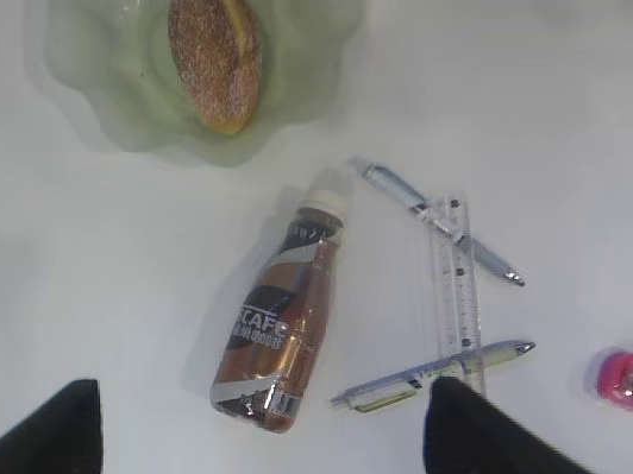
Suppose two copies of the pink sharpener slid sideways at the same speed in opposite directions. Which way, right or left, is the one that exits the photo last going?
Left
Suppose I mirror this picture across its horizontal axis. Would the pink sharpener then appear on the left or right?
Right
